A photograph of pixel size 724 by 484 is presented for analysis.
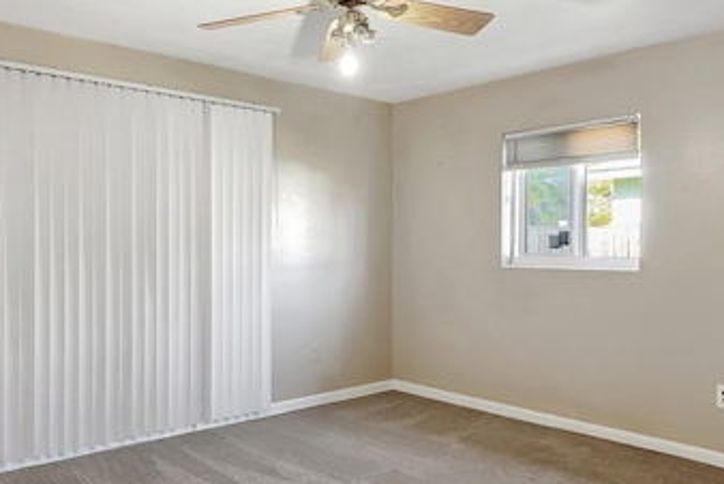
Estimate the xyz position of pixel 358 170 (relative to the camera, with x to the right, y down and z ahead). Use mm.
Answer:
(-58, -569, 5179)

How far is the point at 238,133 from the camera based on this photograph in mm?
4265

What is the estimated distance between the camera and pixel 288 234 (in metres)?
4.66

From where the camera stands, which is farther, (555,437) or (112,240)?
(555,437)

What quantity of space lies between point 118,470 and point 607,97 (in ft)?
12.1

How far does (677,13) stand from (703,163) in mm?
865

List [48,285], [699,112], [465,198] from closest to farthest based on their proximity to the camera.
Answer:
[48,285]
[699,112]
[465,198]

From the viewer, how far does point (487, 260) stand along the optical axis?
4866 millimetres

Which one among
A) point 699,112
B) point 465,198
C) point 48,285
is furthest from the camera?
point 465,198

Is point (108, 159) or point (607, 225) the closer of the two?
point (108, 159)

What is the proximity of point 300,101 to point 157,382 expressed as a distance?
2.28 metres

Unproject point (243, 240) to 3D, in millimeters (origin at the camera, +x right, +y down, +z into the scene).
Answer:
(-830, -5, 4281)

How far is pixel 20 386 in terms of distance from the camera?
3.17m

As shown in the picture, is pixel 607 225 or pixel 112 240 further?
pixel 607 225

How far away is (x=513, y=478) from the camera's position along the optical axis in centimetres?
345

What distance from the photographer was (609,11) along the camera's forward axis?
350 cm

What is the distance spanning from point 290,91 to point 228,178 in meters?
0.90

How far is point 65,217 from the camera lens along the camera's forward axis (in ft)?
11.0

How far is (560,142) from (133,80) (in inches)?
112

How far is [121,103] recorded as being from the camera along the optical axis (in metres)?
3.64

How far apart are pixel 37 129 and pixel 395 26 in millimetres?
2028

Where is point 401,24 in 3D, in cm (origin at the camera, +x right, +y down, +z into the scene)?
(19, -116, 353)

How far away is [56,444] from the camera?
3.31 meters
